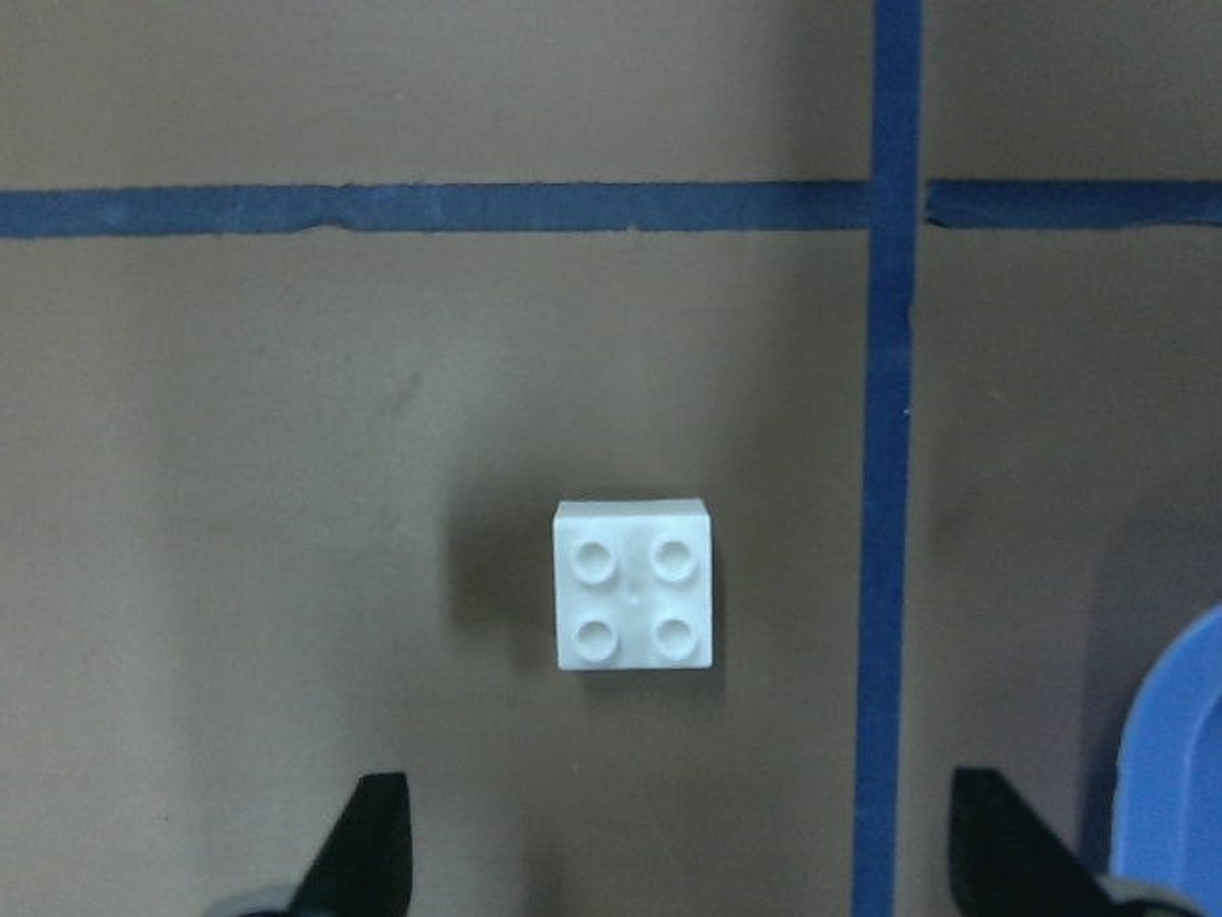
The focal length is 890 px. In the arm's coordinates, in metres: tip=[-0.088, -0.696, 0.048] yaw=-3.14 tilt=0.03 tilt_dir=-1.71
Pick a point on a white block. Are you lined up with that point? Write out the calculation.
White block: pixel (634, 558)
Going straight down, the gripper lands at: (671, 701)
Gap right in the picture: about -0.008 m
Gap up in the picture: about 0.036 m
Picture right, in the arm's axes = (cos(yaw), sin(yaw)) = (cos(-3.14), sin(-3.14)) = (-1.000, -0.002)
Picture up, in the arm's axes = (-sin(yaw), cos(yaw)) = (0.002, -1.000)
Move = gap right * picture right + gap up * picture up = -0.008 * (-1.000, -0.002) + 0.036 * (0.002, -1.000) = (0.008, -0.036) m
Target = tip + move = (-0.088, -0.696) + (0.008, -0.036) = (-0.080, -0.732) m
Length of the move = sqrt(0.008^2 + (-0.036)^2) = 0.037 m
Lined up (within 0.02 m)? 0.037 >= 0.02, so no
